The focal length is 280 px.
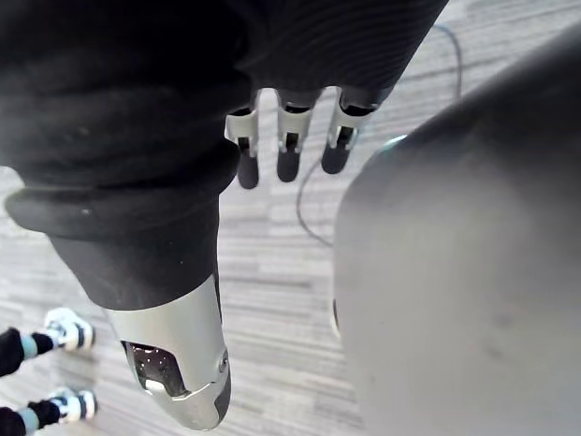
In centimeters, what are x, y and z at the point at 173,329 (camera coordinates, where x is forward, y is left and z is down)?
(7.3, 3.1, 3.0)

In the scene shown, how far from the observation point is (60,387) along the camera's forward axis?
0.955m

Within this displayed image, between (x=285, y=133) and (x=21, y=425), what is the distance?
122.6cm

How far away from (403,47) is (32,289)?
4.980 feet

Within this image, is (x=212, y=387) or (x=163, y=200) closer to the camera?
(x=163, y=200)

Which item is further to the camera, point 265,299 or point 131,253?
point 265,299

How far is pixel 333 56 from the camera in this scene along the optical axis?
82mm

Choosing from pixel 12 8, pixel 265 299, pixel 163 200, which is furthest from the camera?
pixel 265 299

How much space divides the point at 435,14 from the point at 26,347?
1228 millimetres

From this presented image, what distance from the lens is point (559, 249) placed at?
0.480 ft

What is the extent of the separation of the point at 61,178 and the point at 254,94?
0.066m

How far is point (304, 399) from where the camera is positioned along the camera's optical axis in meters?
0.599

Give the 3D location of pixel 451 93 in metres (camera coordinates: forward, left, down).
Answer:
(0.527, -0.289, -0.224)

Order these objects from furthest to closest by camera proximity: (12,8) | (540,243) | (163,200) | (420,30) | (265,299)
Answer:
(265,299) > (540,243) > (420,30) > (163,200) > (12,8)

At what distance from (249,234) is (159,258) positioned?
2.115 ft

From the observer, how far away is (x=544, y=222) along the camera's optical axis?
15.1cm

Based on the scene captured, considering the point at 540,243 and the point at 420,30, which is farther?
the point at 540,243

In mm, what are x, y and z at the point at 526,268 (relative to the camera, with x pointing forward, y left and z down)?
(157, -128, 28)

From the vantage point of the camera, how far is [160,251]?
0.063 metres

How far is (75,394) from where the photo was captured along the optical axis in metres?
0.897

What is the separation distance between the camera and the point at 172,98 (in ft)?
0.162

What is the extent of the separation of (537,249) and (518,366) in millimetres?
71

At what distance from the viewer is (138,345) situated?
0.243 feet
